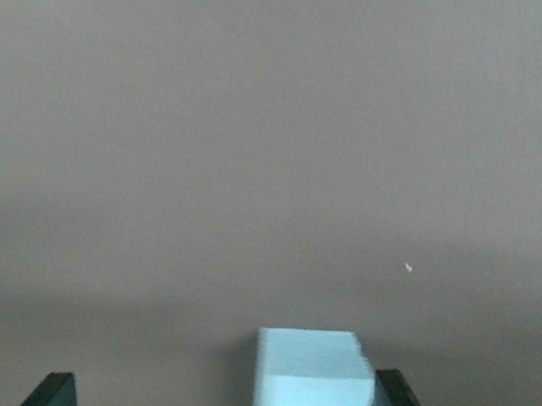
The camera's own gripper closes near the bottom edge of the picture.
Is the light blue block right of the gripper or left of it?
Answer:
That's right.
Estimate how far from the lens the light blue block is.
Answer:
0.283 meters, roughly.
